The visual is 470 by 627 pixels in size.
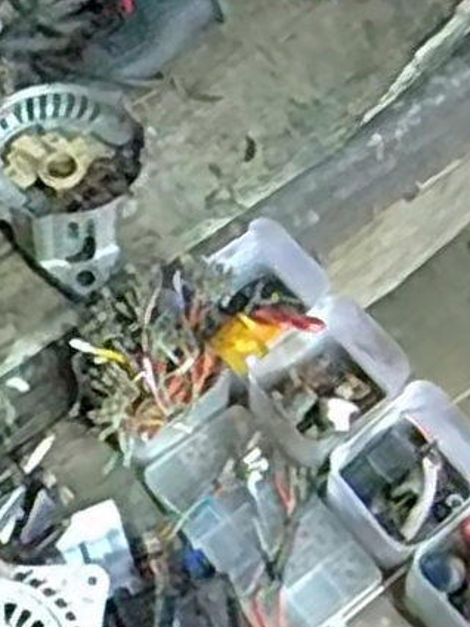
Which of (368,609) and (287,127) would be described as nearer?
(368,609)

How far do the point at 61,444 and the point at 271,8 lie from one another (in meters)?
0.445

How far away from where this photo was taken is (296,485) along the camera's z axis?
855 millimetres

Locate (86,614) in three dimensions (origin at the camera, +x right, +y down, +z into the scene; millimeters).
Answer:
(-100, 200, 737)

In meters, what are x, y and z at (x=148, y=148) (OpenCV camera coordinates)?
(-0.074, -0.142, 0.926)

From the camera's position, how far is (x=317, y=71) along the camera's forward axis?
3.234 feet

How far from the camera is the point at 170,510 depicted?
0.852 meters

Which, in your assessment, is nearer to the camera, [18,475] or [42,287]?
[18,475]

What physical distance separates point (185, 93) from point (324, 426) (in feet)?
1.128

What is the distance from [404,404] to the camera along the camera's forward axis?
83.0cm

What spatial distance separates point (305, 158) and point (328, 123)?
4.6 centimetres

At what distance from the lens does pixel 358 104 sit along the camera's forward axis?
0.964 metres

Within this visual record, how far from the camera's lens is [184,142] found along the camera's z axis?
0.943 metres

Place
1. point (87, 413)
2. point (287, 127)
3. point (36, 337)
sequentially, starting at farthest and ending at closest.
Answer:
point (287, 127), point (36, 337), point (87, 413)

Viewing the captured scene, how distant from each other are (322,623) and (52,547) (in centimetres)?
20.7

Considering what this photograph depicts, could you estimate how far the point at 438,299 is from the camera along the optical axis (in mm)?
1532

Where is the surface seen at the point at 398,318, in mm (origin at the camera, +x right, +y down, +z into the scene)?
(224, 6, 1526)

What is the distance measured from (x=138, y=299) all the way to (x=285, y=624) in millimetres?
261

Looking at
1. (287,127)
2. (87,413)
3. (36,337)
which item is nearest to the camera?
(87,413)

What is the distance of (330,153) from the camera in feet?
3.100

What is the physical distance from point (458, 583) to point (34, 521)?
30.7cm

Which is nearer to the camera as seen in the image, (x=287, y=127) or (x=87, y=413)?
(x=87, y=413)

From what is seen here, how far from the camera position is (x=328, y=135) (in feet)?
3.134
